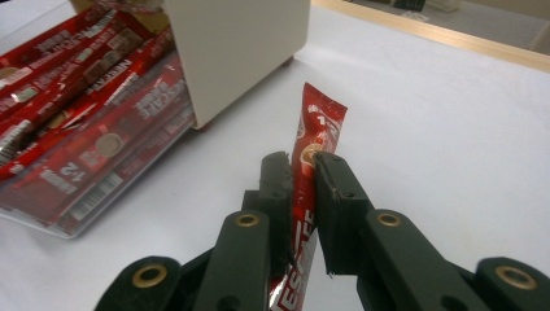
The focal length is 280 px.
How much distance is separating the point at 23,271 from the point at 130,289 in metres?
0.169

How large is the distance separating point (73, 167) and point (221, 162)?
0.094 metres

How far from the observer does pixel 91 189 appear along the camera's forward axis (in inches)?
6.48

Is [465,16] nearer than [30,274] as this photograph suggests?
No

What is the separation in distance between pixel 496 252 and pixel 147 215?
0.224 m

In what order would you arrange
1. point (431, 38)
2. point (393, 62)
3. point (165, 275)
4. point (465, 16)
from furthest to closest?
point (465, 16)
point (431, 38)
point (393, 62)
point (165, 275)

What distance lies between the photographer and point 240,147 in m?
0.226

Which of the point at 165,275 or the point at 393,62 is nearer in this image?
the point at 165,275

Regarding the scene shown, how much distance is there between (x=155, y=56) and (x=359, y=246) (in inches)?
6.58

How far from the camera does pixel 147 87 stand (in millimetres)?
167

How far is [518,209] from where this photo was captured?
0.194m

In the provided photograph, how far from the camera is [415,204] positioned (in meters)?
0.194

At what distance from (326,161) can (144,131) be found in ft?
0.429

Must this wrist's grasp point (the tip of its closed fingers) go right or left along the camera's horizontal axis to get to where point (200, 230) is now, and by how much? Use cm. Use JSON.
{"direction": "left", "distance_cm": 5.6}

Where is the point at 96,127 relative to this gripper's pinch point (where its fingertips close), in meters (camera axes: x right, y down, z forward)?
(-0.105, -0.022, 0.039)

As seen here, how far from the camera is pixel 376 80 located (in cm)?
28.5

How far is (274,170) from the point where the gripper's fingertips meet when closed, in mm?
25

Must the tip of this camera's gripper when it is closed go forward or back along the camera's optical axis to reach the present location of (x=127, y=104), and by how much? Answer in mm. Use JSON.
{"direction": "forward", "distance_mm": 49}

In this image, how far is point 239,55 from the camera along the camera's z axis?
0.213 meters

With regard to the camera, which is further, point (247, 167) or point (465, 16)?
point (465, 16)

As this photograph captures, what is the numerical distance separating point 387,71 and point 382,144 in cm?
10.7

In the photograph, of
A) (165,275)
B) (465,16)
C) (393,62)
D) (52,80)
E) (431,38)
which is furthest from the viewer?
(465,16)

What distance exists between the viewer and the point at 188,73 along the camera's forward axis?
0.587ft

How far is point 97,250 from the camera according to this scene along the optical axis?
6.76 inches

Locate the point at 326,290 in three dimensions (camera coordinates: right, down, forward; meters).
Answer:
(0.029, 0.077, 0.158)

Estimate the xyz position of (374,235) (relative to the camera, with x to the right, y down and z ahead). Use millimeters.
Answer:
(23, 18, 64)

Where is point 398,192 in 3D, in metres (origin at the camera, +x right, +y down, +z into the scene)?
(0.089, 0.026, 0.200)
